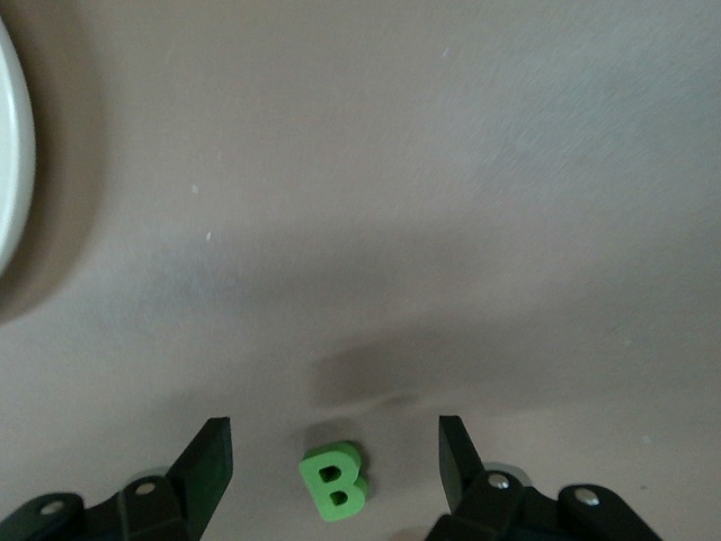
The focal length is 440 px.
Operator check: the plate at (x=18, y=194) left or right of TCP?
left
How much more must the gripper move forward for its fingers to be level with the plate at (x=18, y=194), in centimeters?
1.1
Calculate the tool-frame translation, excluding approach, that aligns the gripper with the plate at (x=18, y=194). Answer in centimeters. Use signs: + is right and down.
[-12.0, -8.9]
